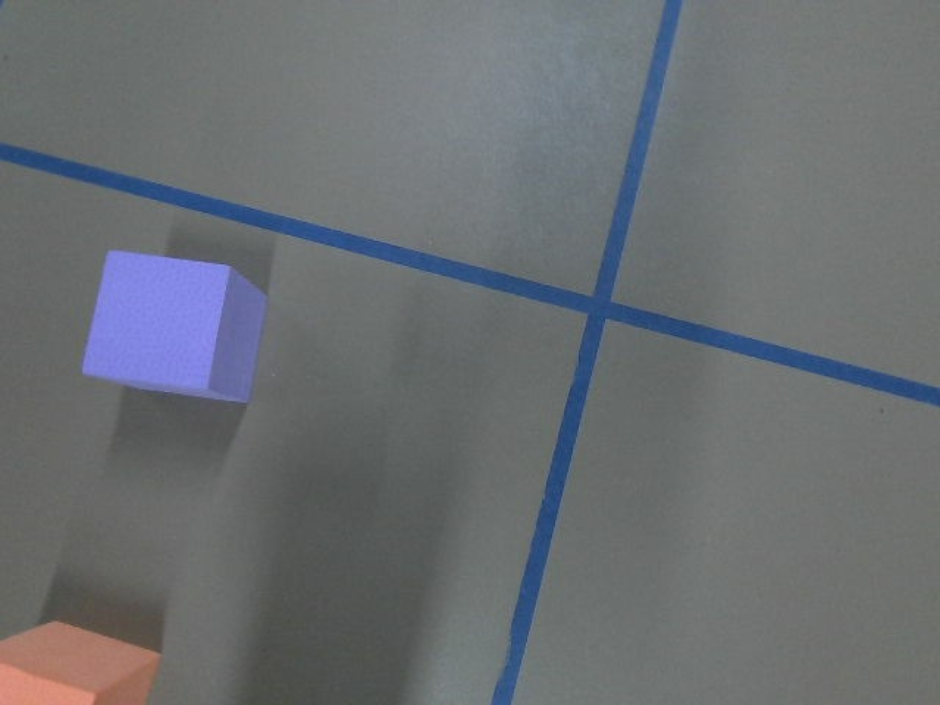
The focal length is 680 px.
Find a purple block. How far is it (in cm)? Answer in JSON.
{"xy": [178, 323], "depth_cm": 32.2}
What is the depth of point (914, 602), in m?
0.36
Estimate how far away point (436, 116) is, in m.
0.40
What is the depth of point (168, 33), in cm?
41.2
